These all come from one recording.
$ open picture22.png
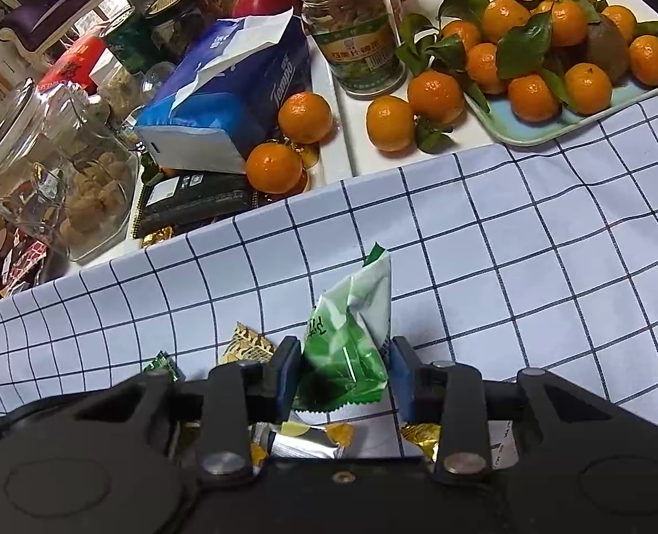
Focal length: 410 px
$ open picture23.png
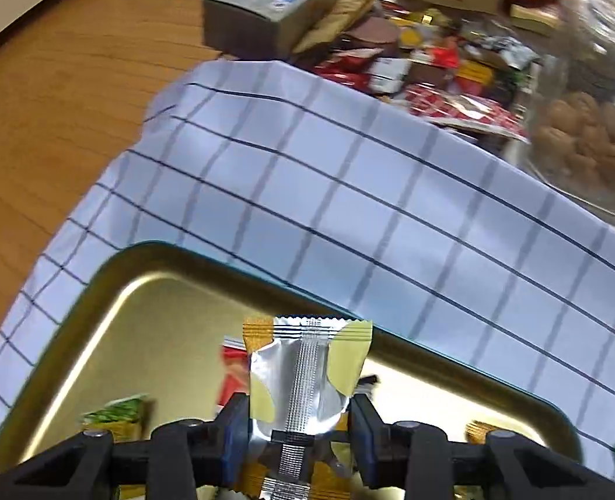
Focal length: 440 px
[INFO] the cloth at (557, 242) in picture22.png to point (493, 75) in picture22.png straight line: 5.3 inches.
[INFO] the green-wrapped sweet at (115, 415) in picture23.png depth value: 8.2 inches.
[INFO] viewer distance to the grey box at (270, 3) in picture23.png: 12.5 inches.
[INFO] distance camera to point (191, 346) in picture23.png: 9.9 inches.
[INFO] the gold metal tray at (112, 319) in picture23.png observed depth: 10.4 inches.
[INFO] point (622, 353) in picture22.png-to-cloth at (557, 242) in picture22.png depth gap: 1.7 inches.
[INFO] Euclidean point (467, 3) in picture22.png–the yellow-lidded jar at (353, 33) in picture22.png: 4.2 inches.
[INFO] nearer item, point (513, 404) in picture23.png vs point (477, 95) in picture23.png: Point (513, 404) in picture23.png.
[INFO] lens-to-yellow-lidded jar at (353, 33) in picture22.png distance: 11.0 inches.
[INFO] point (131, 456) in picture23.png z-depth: 3.3 inches.
